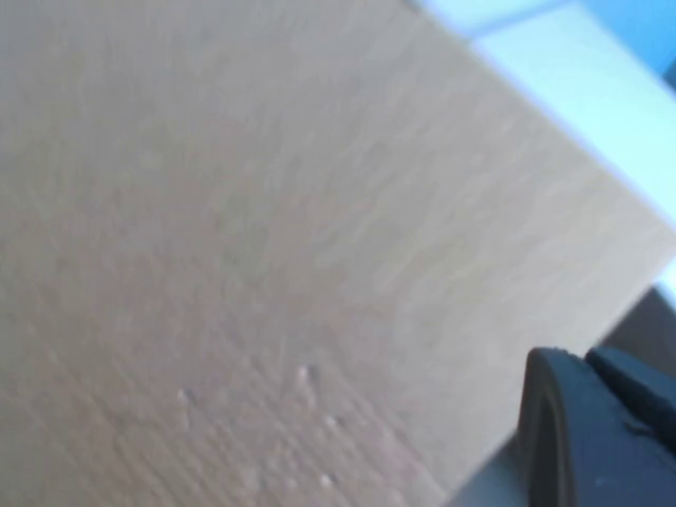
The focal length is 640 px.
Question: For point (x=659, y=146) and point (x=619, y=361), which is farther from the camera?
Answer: point (x=659, y=146)

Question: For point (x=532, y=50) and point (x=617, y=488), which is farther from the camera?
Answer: point (x=532, y=50)

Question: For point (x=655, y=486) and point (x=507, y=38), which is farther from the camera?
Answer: point (x=507, y=38)

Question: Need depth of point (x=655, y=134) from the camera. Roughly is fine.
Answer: 659 mm

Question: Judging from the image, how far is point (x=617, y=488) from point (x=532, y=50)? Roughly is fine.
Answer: 667 mm

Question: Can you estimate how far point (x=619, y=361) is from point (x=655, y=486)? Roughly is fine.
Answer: 39 mm

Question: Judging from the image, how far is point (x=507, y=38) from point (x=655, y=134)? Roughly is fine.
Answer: 179 mm

